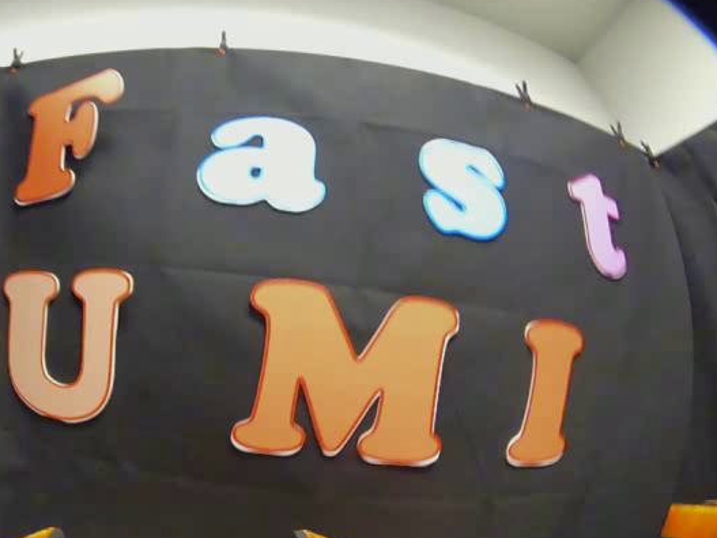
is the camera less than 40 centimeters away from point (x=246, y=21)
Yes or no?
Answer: no
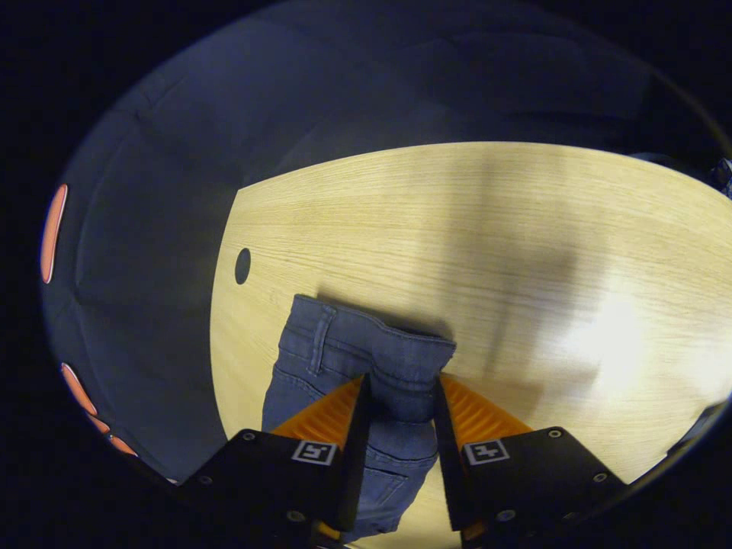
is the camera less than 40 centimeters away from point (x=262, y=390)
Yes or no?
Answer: yes
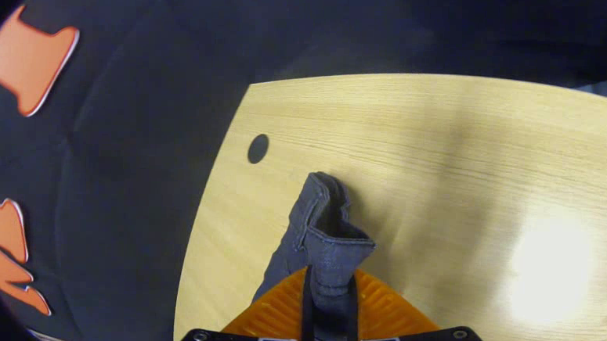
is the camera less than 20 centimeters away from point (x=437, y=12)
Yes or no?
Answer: no
